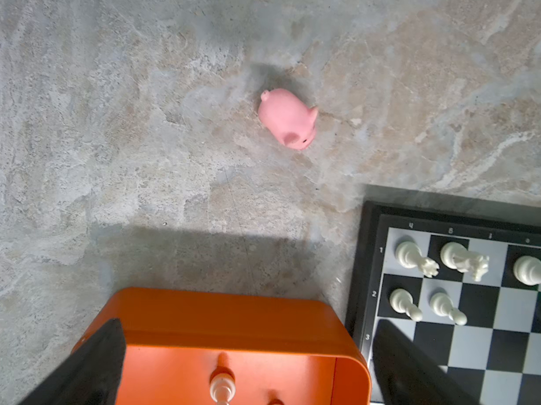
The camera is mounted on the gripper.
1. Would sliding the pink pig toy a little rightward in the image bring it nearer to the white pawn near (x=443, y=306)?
yes
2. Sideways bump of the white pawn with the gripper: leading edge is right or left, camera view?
right
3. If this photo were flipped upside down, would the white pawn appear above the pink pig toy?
yes
